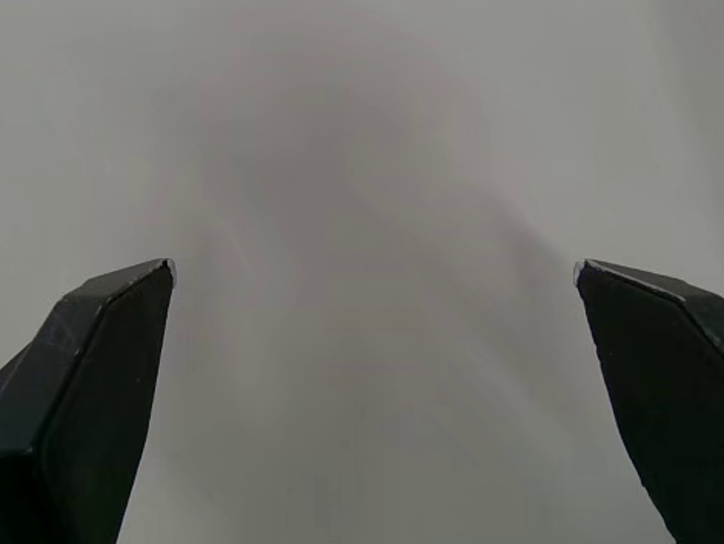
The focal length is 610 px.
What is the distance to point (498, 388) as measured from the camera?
0.409 feet

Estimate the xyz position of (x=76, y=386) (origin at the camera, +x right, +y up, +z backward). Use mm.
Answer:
(-30, -12, -63)

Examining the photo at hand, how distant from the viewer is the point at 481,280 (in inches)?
5.25

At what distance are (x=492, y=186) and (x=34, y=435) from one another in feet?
0.347

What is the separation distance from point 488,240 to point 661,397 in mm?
60

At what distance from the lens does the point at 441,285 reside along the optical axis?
13.4 centimetres

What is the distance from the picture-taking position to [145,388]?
0.085 metres

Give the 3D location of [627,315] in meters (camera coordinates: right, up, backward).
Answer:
(0.038, -0.006, -0.089)

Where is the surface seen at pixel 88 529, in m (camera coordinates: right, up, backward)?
(-0.030, -0.028, -0.066)

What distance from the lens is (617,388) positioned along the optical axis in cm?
9.3

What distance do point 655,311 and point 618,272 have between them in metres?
0.012

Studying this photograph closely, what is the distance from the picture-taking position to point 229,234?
13.8cm

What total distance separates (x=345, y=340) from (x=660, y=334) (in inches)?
2.63

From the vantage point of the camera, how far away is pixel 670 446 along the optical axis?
8.0cm

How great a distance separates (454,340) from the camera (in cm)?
13.1

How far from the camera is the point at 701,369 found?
0.240 feet
